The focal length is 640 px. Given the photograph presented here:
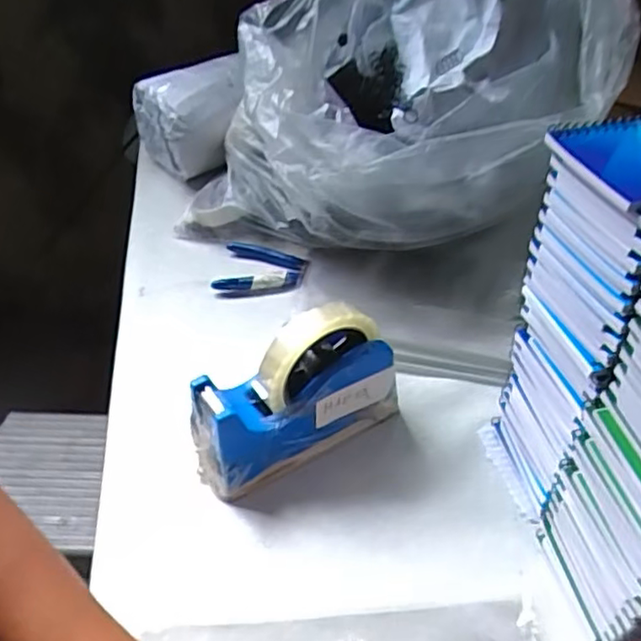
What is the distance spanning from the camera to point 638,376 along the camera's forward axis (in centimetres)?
32.5

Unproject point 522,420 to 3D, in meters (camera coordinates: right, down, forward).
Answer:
(0.154, 0.076, 0.486)

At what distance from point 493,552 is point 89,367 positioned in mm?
1129

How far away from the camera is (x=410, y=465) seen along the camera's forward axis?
0.509m

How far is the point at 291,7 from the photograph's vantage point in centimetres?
60.1

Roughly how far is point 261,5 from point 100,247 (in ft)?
2.534

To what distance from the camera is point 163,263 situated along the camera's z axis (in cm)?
70.5

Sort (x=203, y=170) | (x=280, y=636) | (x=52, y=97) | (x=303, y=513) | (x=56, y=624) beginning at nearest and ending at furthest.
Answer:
(x=56, y=624), (x=280, y=636), (x=303, y=513), (x=203, y=170), (x=52, y=97)

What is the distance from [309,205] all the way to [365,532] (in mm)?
311

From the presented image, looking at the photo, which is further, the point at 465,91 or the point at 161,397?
the point at 161,397

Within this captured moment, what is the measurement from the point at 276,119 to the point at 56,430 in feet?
2.311

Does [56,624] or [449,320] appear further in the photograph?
[449,320]

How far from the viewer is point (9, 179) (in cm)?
119.8

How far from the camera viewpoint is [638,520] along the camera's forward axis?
0.334 meters

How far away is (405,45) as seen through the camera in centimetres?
60.4

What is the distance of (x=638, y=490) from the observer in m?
0.329

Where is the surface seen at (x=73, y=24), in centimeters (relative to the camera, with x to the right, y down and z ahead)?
(-35.7, -43.0, 93.5)

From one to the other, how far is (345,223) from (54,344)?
979 millimetres

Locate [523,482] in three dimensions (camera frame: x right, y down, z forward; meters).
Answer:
(0.156, 0.124, 0.492)

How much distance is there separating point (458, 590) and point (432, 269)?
39.1 centimetres

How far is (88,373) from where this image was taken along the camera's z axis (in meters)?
1.403

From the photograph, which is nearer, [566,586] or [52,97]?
[566,586]

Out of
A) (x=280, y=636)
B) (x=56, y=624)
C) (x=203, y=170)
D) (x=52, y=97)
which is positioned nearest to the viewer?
(x=56, y=624)
